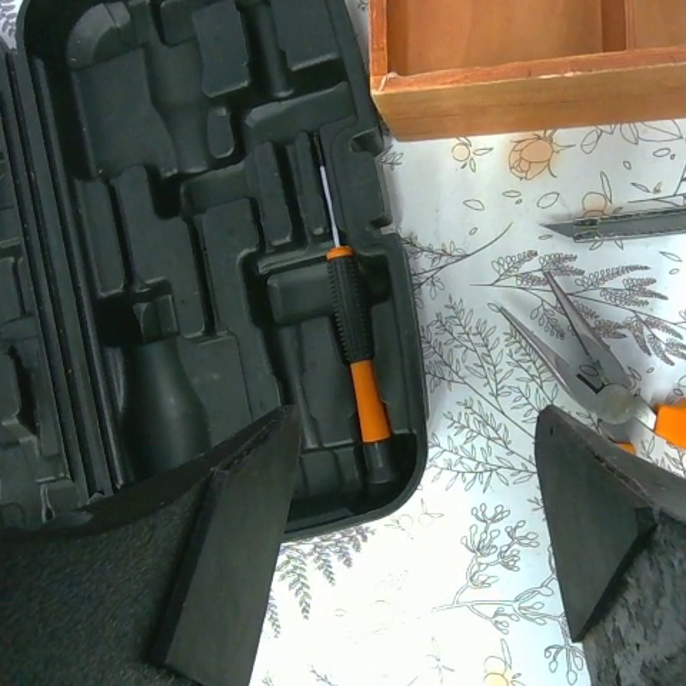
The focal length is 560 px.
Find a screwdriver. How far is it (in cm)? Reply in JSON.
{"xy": [350, 307], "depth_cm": 22.0}
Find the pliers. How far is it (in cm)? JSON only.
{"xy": [599, 382], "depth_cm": 22.8}
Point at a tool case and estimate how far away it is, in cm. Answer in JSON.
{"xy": [145, 307], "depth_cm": 24.6}
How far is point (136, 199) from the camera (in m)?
0.24
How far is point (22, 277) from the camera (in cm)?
25.0
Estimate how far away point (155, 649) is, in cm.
7.1
